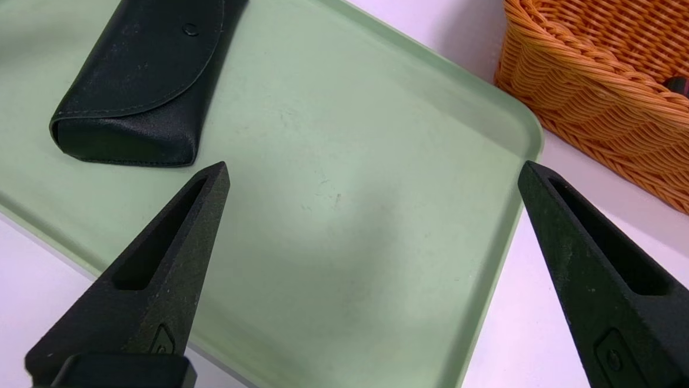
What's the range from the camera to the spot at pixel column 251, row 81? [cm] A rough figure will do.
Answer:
27 centimetres.
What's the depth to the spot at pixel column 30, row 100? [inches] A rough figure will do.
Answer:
9 inches.
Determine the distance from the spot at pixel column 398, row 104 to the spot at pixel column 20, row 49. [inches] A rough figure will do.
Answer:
10 inches.
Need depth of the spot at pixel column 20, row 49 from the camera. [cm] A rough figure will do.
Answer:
24 centimetres.
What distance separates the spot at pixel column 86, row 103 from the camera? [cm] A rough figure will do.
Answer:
19 centimetres.
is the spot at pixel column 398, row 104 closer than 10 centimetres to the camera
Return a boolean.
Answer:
False
